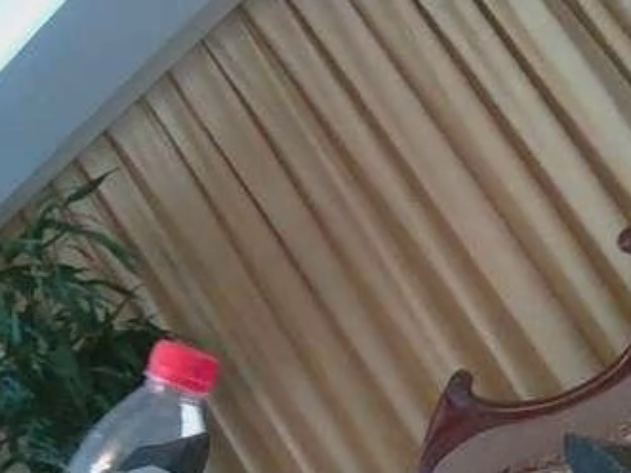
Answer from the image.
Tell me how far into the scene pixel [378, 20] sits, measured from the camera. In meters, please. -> 2.448 m
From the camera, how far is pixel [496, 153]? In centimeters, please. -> 230.9 cm
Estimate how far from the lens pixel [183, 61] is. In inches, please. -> 108.2 in
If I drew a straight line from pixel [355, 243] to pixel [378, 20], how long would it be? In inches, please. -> 28.8 in
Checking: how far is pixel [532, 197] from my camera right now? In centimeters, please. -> 227.0 cm
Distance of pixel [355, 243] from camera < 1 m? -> nope
